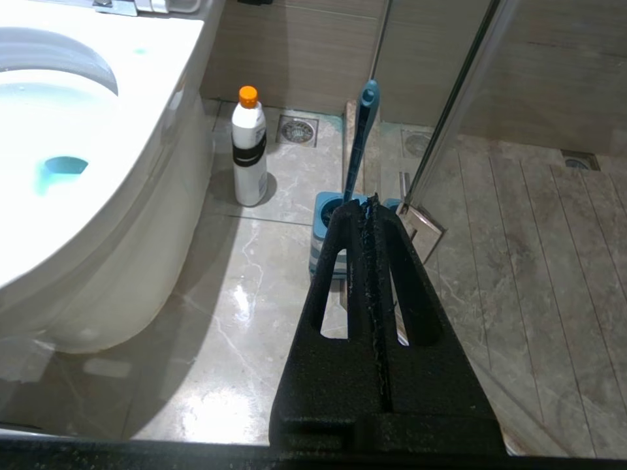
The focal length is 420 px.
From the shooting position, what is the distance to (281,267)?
78.7 cm

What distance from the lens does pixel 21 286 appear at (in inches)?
13.96

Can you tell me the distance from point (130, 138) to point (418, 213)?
33.4cm

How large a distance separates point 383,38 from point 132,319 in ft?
2.28

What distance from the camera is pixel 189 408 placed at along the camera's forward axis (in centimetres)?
62.7

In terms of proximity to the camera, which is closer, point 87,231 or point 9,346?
point 87,231

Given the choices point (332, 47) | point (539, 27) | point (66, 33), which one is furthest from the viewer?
point (332, 47)

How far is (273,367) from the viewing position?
0.68 metres

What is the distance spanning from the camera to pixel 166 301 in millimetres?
719

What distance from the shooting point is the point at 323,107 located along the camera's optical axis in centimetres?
100.9

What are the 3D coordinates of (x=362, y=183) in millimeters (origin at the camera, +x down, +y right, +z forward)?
(-106, 97, 850)

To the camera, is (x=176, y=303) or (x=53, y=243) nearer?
(x=53, y=243)

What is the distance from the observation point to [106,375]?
64.3 centimetres

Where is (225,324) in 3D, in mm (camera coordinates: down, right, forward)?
(151, -149, 713)

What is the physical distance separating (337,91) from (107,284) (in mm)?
669

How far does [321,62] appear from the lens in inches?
36.33

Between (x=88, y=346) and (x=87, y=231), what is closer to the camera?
(x=87, y=231)

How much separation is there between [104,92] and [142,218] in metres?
0.19

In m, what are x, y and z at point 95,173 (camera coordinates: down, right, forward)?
(-0.058, -0.206, 0.399)

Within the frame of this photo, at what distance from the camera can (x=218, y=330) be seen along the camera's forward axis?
2.313 ft

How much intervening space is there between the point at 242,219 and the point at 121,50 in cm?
39.2

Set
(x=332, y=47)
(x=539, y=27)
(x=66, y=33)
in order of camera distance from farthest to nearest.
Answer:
(x=332, y=47) → (x=66, y=33) → (x=539, y=27)

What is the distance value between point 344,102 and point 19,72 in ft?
2.08
